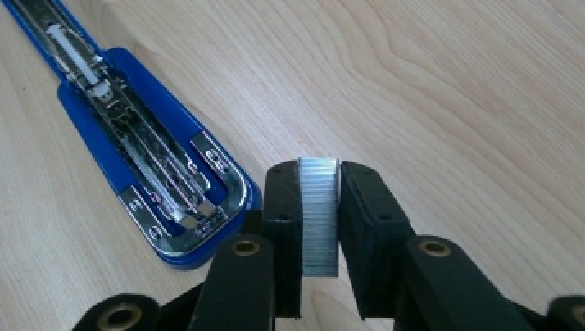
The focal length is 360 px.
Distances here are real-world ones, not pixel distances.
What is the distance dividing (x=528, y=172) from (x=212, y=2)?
209mm

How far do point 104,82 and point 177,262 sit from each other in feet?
0.31

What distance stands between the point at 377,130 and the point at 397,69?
0.04 metres

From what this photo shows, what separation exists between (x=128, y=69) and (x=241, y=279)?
0.589 feet

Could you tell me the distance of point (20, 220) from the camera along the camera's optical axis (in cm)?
18.5

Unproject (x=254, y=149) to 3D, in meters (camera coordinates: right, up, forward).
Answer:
(-0.020, 0.008, 0.192)

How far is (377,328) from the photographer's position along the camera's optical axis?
0.16 m

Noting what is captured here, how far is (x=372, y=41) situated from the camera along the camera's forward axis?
212 mm

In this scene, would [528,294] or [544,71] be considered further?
[544,71]

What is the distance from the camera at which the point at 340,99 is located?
0.657 feet

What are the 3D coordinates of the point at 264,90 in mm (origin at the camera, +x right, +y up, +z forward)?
(-16, 43, 205)

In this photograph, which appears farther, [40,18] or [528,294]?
[40,18]

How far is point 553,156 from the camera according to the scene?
182 mm

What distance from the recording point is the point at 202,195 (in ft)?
0.54

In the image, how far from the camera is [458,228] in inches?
6.75

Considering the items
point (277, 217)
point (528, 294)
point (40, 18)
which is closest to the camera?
point (277, 217)

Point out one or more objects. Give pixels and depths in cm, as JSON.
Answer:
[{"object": "silver staple strip", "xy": [320, 217], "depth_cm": 9.6}]

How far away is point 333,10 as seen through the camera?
0.729ft
